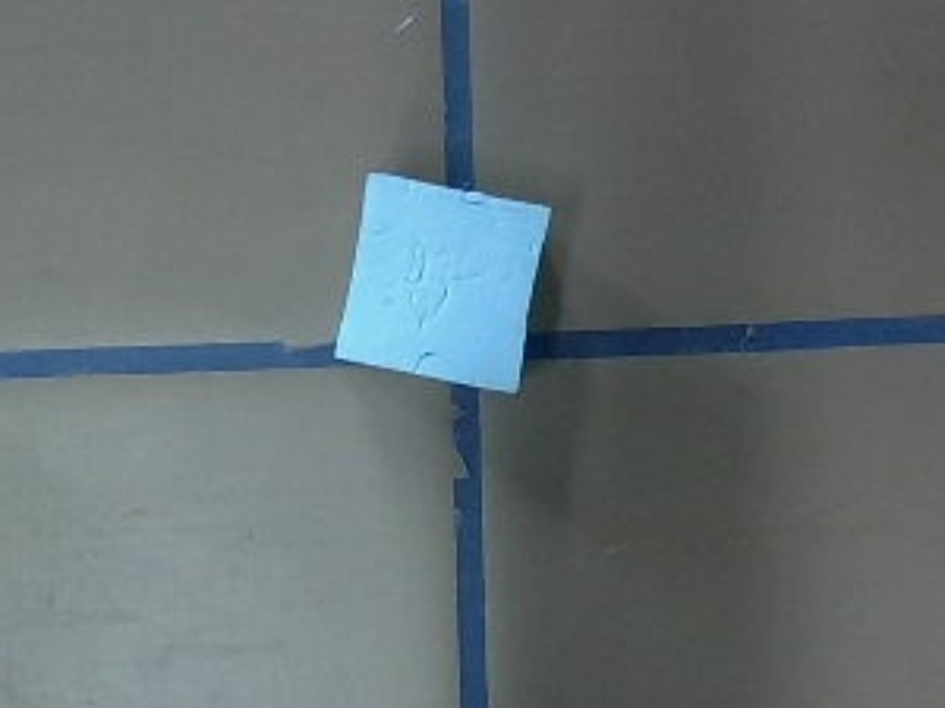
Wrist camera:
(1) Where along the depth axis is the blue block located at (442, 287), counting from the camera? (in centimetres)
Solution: 46.2 cm
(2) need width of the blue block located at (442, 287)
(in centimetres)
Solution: 5.6 cm
